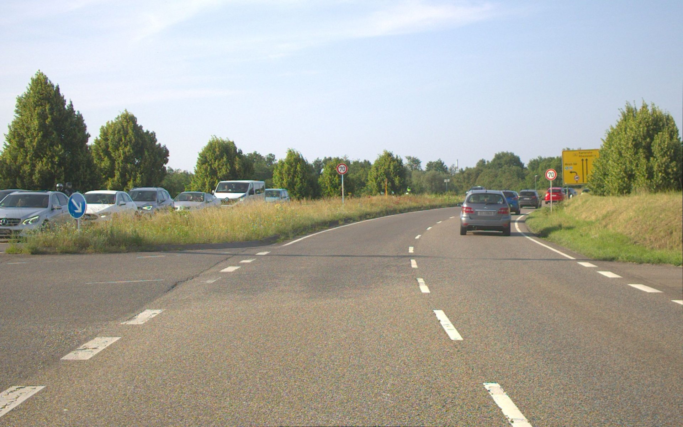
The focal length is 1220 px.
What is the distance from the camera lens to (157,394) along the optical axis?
356 inches

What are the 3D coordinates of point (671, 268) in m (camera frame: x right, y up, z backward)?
(7.00, -1.23, -25.67)

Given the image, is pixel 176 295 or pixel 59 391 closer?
pixel 59 391

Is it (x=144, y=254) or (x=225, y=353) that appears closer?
(x=225, y=353)

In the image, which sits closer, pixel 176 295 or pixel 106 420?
pixel 106 420

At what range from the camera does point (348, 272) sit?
22730mm

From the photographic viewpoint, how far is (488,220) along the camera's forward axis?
41.6m

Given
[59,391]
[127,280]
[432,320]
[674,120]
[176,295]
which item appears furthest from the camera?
[674,120]

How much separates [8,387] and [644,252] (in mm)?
21298

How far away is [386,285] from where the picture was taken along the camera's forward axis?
19679mm

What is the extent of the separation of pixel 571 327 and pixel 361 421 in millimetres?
6367

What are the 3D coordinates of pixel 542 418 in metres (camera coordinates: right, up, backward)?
(1.39, -1.42, -8.30)

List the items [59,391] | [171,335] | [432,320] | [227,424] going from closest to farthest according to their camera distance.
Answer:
[227,424] < [59,391] < [171,335] < [432,320]

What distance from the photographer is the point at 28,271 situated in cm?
2194

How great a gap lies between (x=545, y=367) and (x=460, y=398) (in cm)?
197

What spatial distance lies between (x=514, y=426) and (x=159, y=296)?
33.4 feet

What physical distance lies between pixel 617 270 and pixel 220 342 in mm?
13542

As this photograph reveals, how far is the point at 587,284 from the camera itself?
20383 mm

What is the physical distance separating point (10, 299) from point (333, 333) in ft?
18.8

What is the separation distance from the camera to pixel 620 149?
249 feet

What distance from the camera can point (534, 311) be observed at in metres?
15.7

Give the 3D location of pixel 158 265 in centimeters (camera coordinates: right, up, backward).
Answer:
(-353, -110, -2377)

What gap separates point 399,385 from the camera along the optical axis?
9.60 metres
